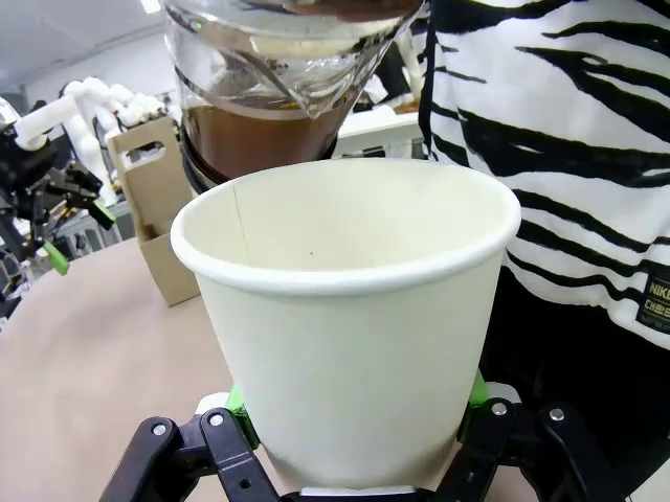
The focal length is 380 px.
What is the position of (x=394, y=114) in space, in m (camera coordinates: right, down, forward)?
(0.277, -0.687, 1.699)

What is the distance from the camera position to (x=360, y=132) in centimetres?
147.2

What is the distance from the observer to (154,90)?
16.760 feet

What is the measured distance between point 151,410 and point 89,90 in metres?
2.20

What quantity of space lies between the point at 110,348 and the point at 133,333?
0.04 meters

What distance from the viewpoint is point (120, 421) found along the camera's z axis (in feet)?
0.93

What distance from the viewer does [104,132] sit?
2.19 metres

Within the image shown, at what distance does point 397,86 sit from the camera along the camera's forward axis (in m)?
2.77

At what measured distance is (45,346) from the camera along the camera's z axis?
414mm

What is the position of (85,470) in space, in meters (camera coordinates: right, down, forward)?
(-0.210, 0.176, 0.233)

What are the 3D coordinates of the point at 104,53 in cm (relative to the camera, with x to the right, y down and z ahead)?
(-364.2, -323.8, 456.2)

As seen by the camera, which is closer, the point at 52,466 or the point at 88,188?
the point at 52,466

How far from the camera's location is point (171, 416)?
11.25 inches

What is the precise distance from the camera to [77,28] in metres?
3.38

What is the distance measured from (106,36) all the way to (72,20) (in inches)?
45.35

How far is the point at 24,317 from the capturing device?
509mm

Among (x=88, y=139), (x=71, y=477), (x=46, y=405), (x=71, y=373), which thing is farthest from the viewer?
(x=88, y=139)

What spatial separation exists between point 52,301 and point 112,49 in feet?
19.91

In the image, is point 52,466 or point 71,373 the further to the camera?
point 71,373

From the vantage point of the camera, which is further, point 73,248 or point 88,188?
point 73,248

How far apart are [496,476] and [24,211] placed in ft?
1.63

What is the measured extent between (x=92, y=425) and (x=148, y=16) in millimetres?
5789

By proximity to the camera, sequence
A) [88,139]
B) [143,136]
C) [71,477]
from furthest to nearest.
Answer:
1. [88,139]
2. [143,136]
3. [71,477]
